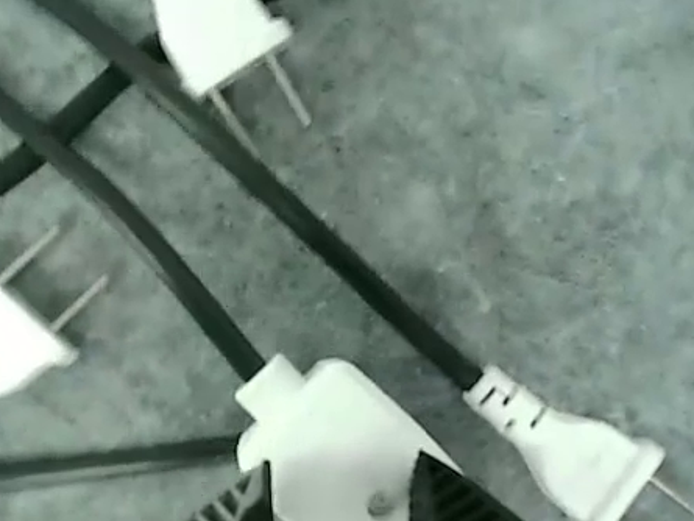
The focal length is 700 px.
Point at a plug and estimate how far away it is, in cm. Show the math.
Position in the image: (588, 467)
Edges: (556, 505), (596, 420)
Apparent size = √((596 − 556)² + (505 − 420)²) = 94 px
Actual size ≈ 1.9 cm
Depth = focal length × actual size ÷ apparent size = 700 × 1.9 ÷ 94 = 14.1 cm
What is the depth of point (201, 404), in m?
0.141
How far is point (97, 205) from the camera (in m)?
0.132
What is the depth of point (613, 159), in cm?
15.0
